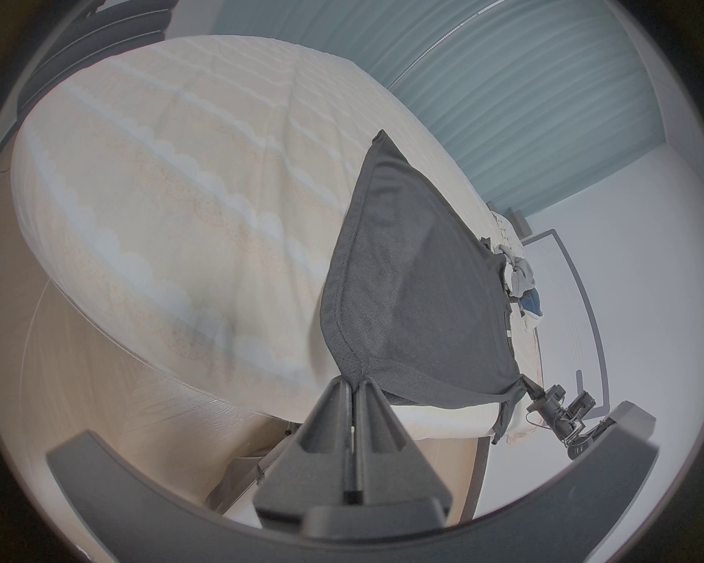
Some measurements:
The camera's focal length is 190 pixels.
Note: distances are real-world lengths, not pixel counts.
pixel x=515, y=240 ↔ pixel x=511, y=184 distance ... 0.711 m.
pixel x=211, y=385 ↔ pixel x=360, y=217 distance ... 0.181 m.
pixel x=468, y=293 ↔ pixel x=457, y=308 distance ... 0.066 m.
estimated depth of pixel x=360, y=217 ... 0.179 m.
